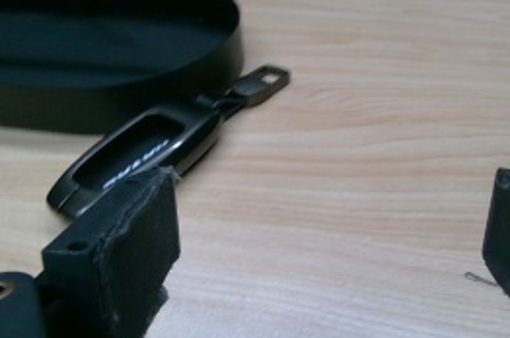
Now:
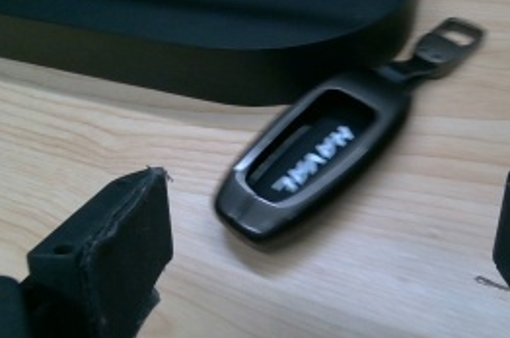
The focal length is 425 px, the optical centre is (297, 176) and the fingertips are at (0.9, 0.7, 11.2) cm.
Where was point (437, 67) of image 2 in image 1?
[247, 97]
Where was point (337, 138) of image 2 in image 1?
[158, 147]
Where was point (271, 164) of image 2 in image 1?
[102, 168]
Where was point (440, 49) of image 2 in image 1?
[251, 85]
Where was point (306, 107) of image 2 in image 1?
[130, 127]
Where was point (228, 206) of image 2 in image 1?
[58, 200]
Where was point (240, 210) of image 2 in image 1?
[67, 201]
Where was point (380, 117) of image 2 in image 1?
[188, 128]
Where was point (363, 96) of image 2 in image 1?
[176, 116]
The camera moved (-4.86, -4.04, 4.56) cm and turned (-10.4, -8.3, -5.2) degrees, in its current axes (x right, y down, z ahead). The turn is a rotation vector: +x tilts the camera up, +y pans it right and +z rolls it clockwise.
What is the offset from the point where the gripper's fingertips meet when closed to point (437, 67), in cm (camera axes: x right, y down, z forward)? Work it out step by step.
Match in image 1: (247, 97)
Lens distortion: small
Without the rotation = (247, 97) rotated by (10.4, 8.3, 5.2) degrees = (319, 12)
Shift in x = 319 - 437 = -118 px
Pixels from centre = 319 - 297 = 22 px
Depth = (focal length * move right - pixels from centre * move ahead) / shift = (425 * (-4.86) - 22 * 4.56) / (-118) = (-2065.5 - 100.32) / (-118) = -2165.82 / (-118) = 18.4 cm
Right of the camera = (x - centre x) * depth / focal length = (437 - 297) * 18.4 / 425 = 6.1 cm
Down from the camera = (y - centre y) * depth / focal length = (67 - 176) * 18.4 / 425 = -4.7 cm
From the fingertips = (right, down, depth) - fingertips = (6.1, -4.7, 18.4) - (0.9, 0.7, 11.2) = (5.2, -5.4, 7.2) cm
Between the fingers? no
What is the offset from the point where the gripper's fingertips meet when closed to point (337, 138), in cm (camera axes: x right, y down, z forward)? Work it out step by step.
Match in image 1: (158, 147)
Lens distortion: small
Without the rotation = (158, 147) rotated by (10.4, 8.3, 5.2) degrees = (227, 60)
Shift in x = 227 - 337 = -110 px
Pixels from centre = 227 - 297 = -70 px
Depth = (focal length * move right - pixels from centre * move ahead) / shift = (425 * (-4.86) - (-70) * 4.56) / (-110) = (-2065.5 - (-319.2)) / (-110) = -1746.3 / (-110) = 15.9 cm
Right of the camera = (x - centre x) * depth / focal length = (337 - 297) * 15.9 / 425 = 1.5 cm
Down from the camera = (y - centre y) * depth / focal length = (138 - 176) * 15.9 / 425 = -1.4 cm
From the fingertips = (right, down, depth) - fingertips = (1.5, -1.4, 15.9) - (0.9, 0.7, 11.2) = (0.6, -2.1, 4.7) cm
Between the fingers? no
